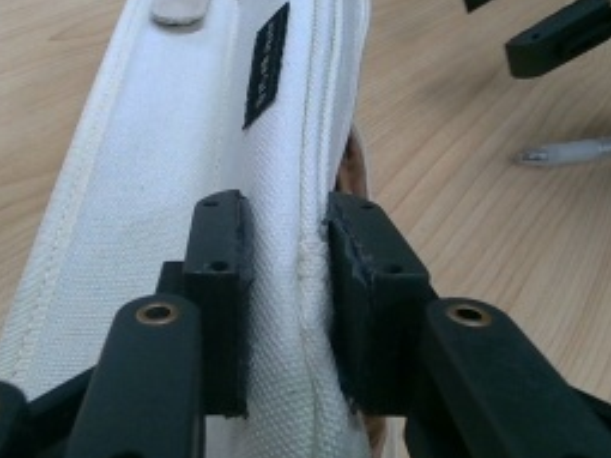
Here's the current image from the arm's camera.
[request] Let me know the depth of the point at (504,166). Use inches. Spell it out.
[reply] eleven inches
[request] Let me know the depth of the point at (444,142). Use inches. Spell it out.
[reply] eleven inches
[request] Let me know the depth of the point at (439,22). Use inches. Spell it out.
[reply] fourteen inches
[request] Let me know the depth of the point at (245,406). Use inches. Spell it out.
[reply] four inches
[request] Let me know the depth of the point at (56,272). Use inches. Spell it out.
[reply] seven inches
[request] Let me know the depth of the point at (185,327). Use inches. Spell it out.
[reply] three inches
